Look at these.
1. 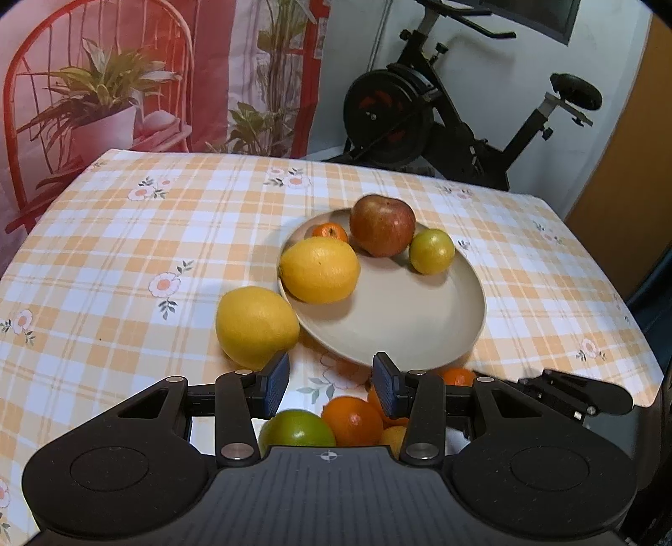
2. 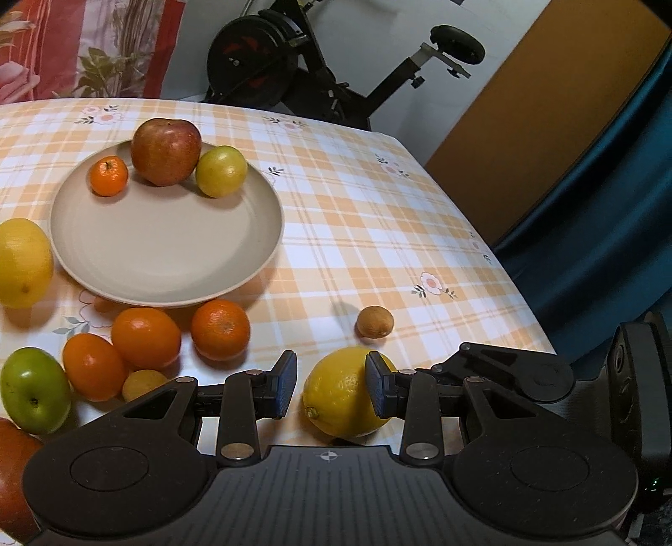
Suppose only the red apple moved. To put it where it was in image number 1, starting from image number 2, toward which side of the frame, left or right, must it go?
Right
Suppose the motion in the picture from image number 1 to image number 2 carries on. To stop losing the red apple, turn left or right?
Left
